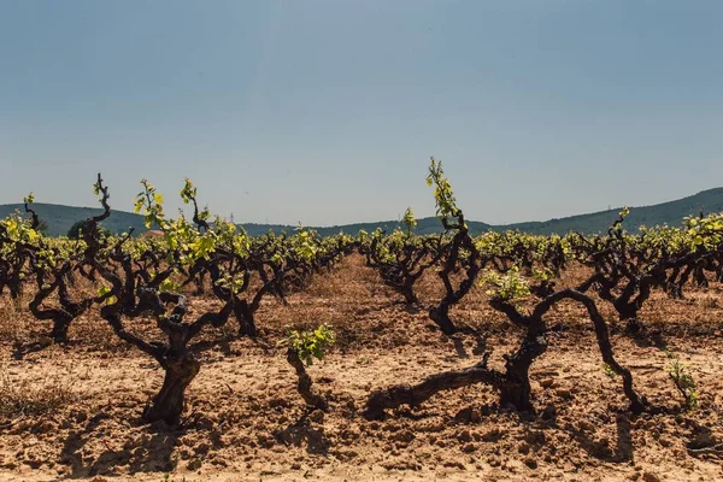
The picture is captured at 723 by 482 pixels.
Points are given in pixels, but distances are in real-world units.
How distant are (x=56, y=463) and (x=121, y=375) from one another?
12.9 feet

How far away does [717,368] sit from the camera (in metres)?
9.88

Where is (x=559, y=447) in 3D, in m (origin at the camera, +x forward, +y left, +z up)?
(6.74, -2.99, -3.11)

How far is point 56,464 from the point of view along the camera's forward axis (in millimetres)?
6527

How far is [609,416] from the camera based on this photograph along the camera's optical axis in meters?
7.50

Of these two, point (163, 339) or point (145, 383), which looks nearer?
point (145, 383)

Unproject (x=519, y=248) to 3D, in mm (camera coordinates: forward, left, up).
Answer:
(34531, -12229, -604)

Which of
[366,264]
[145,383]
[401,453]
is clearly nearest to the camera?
[401,453]

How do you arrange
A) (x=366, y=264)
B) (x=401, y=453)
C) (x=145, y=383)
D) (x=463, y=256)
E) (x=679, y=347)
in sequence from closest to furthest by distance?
(x=401, y=453)
(x=145, y=383)
(x=679, y=347)
(x=463, y=256)
(x=366, y=264)

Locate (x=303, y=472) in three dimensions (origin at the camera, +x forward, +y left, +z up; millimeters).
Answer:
(6402, 836, -3319)

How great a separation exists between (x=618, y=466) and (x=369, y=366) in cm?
580

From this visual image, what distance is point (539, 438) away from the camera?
22.8 ft

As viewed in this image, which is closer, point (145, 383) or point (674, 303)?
point (145, 383)

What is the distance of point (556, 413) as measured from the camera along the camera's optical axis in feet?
25.3

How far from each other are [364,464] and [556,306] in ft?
39.1

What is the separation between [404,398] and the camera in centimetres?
785

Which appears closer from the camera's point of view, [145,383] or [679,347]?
[145,383]

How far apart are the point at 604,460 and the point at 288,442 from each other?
186 inches

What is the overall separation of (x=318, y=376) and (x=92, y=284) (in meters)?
20.9

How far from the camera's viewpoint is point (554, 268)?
30.9m

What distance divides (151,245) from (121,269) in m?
3.72

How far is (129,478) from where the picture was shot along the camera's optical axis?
243 inches

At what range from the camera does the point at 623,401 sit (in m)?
7.99
